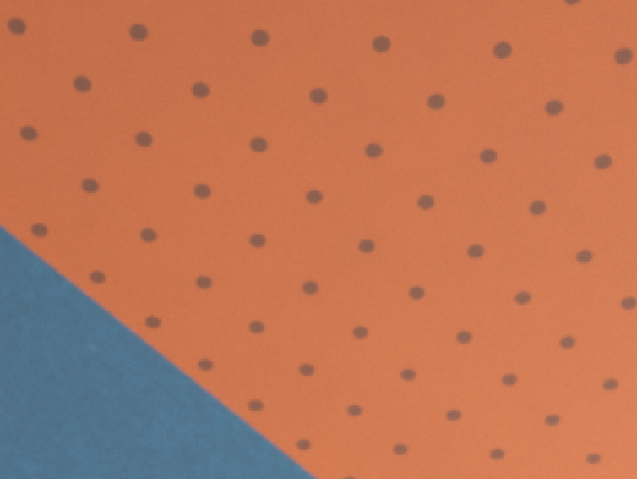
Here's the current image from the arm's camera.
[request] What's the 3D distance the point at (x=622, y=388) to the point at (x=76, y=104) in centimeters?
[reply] 22.1
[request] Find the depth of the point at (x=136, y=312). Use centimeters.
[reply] 40.5
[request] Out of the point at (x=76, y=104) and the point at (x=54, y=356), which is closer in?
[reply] point at (x=76, y=104)
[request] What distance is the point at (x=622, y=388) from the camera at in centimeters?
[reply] 41.7
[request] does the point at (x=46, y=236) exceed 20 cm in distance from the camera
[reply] yes
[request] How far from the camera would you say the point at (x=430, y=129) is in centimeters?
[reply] 36.0
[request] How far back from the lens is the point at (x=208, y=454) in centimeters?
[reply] 161.6
